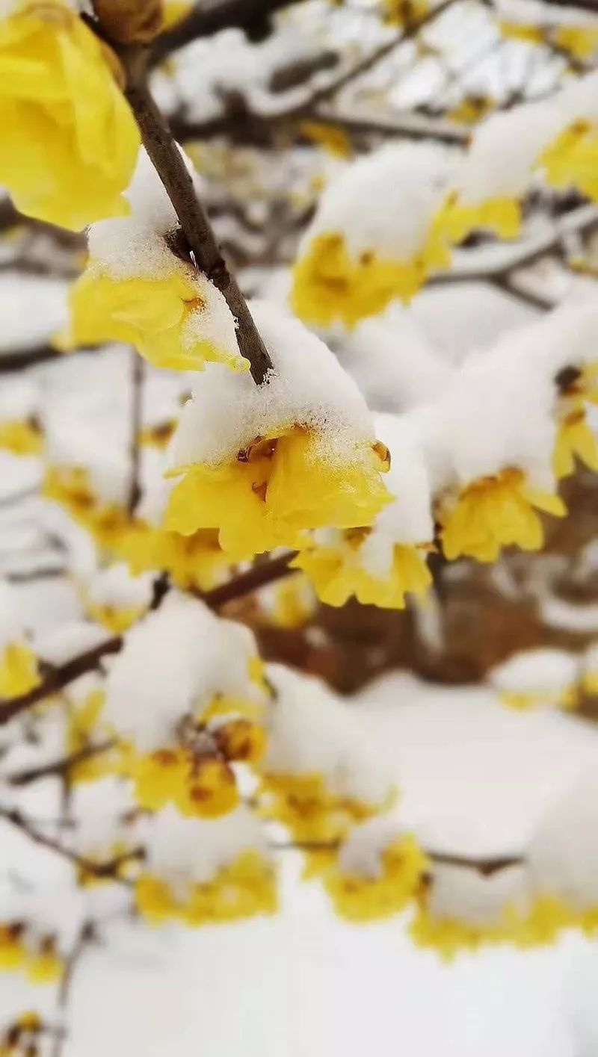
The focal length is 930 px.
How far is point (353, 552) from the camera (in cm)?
14.4
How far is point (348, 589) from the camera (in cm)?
14.2
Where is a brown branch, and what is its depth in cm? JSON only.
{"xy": [190, 211], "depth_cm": 8.9}
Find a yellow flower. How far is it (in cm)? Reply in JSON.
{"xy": [279, 491], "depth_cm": 11.2}
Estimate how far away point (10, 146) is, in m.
0.080
